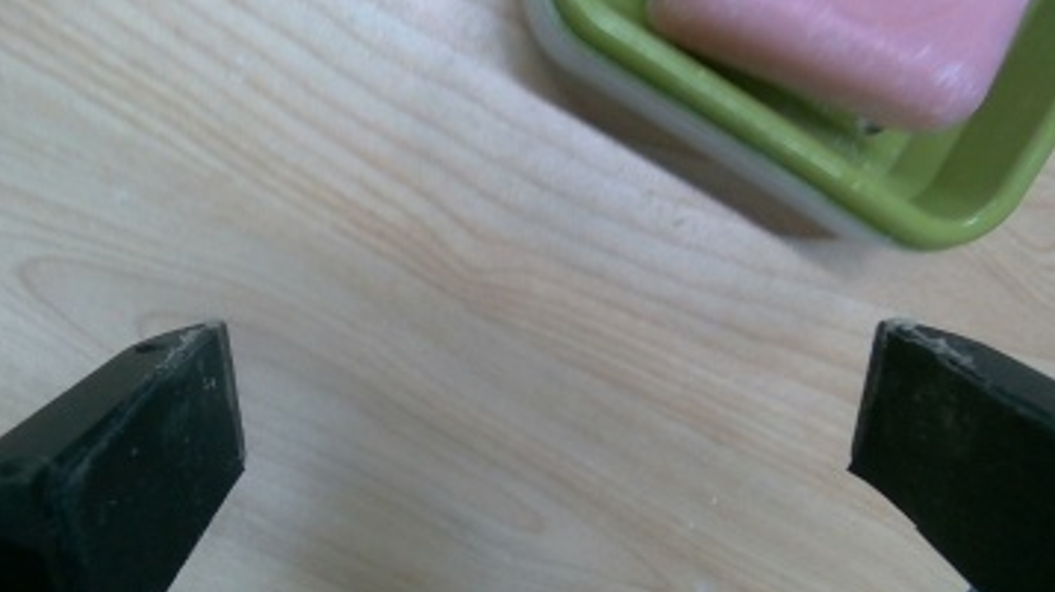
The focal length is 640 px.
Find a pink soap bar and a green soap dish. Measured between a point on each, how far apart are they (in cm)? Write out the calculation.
Pink soap bar: at (879, 39), depth ~ 12.8 cm
Green soap dish: at (864, 189), depth ~ 14.0 cm
Difference across the image ~ 2.8 cm
Depth difference = 14.0 - 12.8 = 1.2 cm
Total distance = sqrt(difference across the image**2 + depth difference**2) = sqrt(2.8**2 + 1.2**2) = 3.0 cm
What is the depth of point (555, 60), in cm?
16.5
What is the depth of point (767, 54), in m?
0.135
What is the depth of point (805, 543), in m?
0.208
